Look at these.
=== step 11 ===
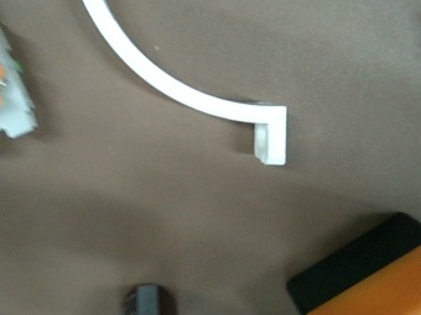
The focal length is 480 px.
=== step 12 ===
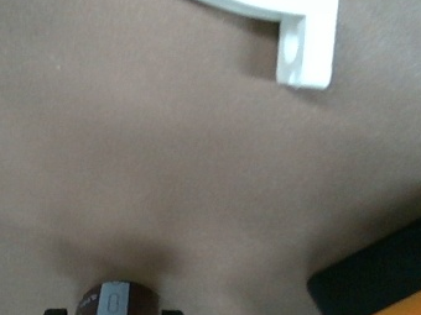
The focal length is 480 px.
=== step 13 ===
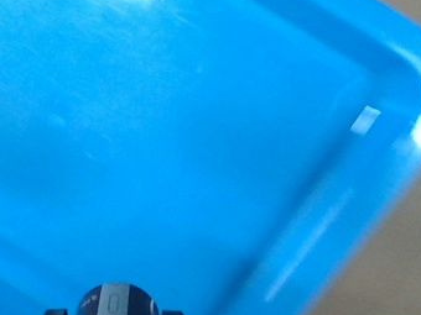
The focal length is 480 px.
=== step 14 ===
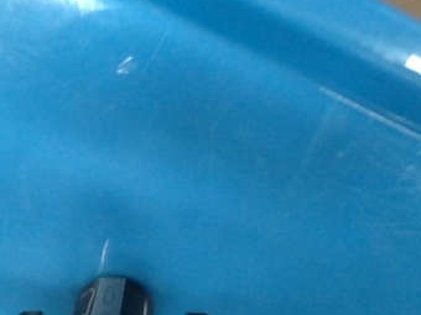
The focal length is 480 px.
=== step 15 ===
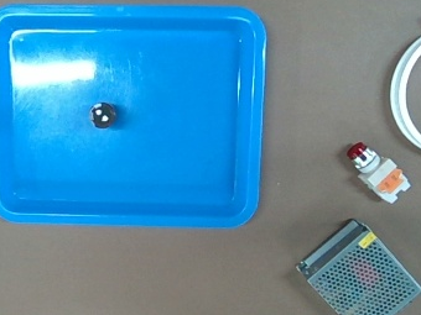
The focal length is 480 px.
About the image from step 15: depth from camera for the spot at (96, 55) It's roughly 23.2 inches from the lens.
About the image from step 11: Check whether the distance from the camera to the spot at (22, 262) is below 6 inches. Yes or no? No
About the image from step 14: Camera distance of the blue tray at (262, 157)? Close to 6.6 inches.
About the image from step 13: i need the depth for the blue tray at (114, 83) Close to 10.3 inches.
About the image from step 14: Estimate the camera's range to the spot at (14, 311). It's about 6.9 inches away.
